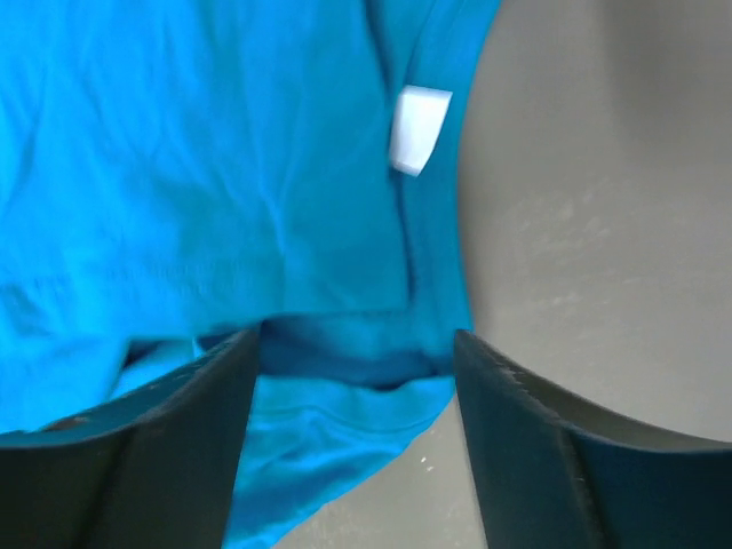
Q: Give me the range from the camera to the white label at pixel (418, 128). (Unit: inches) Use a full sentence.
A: The distance from the camera to the white label at pixel (418, 128) is 6.2 inches.
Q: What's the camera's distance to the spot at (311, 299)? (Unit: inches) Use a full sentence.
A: The distance between the lens and the spot at (311, 299) is 6.9 inches.
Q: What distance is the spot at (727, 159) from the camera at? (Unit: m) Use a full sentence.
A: The spot at (727, 159) sits 0.145 meters from the camera.
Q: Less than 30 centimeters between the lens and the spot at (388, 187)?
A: Yes.
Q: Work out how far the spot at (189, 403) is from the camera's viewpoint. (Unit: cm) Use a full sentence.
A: Measured from the camera, the spot at (189, 403) is 8.7 centimeters away.
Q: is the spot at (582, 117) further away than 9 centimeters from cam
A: Yes.
